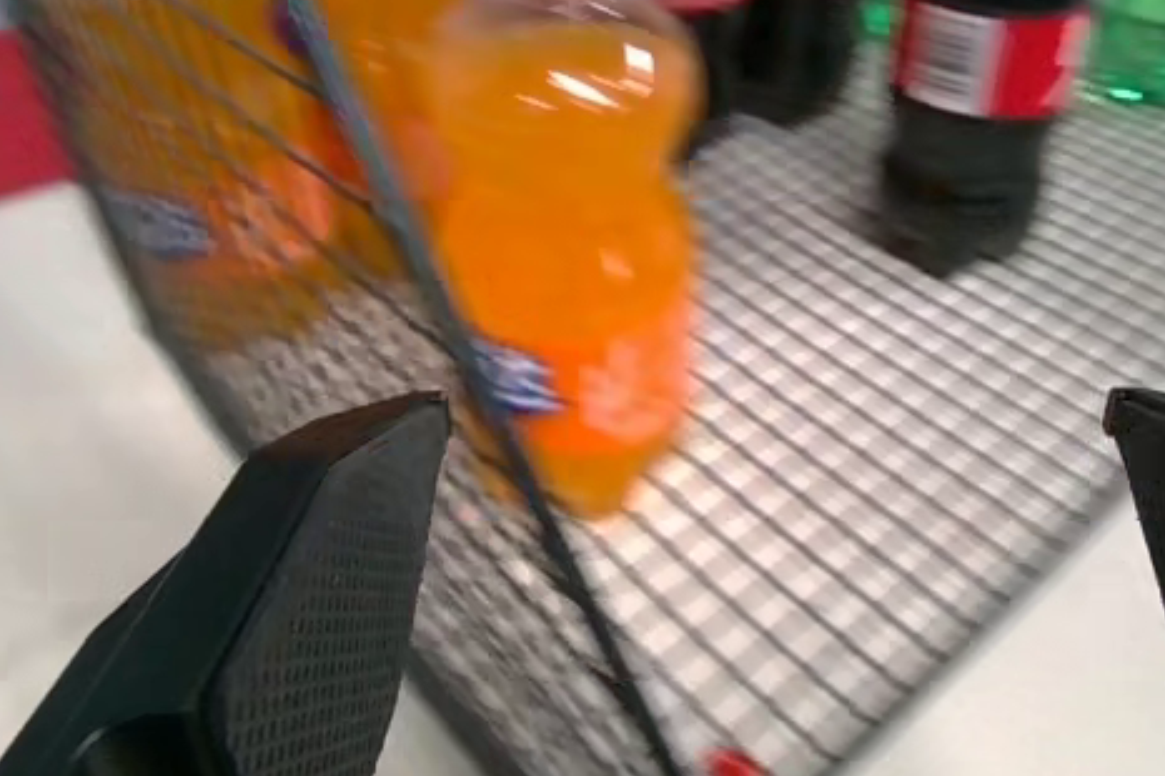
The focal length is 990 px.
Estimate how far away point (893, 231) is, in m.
0.373
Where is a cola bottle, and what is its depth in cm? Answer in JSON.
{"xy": [993, 33], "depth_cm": 29.2}
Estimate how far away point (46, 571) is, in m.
0.249
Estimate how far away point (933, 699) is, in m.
0.225
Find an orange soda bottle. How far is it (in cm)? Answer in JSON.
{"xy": [564, 83], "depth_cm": 19.5}
